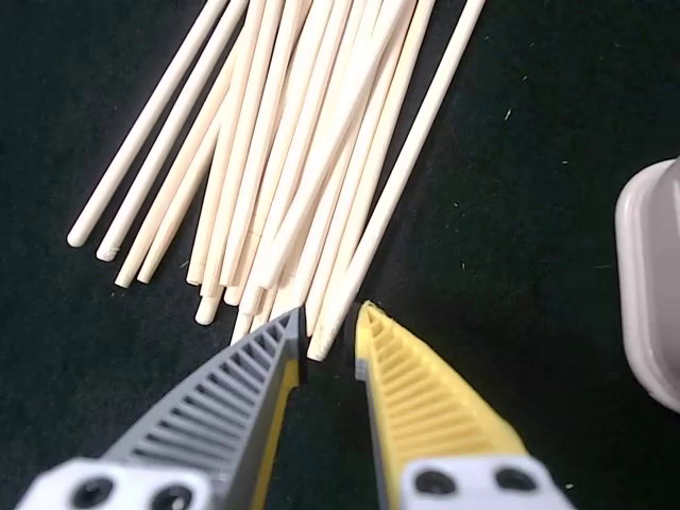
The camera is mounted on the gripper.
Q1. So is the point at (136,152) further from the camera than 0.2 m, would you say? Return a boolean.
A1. false

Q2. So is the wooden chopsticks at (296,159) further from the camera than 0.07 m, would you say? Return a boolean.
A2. true

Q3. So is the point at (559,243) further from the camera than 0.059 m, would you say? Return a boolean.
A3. true

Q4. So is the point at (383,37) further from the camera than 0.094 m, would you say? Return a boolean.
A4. true

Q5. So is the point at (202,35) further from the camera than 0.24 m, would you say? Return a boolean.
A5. false

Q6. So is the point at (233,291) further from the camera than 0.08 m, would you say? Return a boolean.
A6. true

